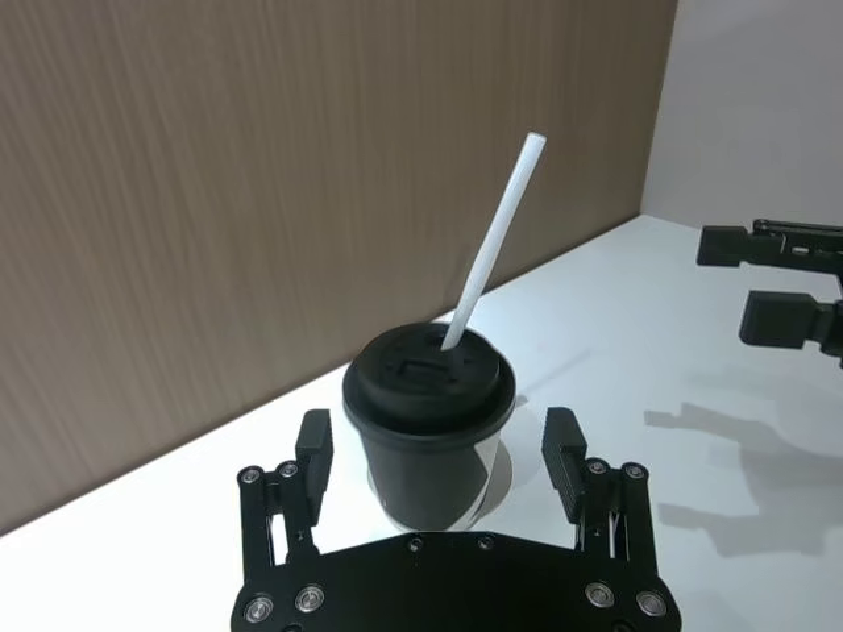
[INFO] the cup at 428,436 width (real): 81 millimetres
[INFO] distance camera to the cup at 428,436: 240 millimetres
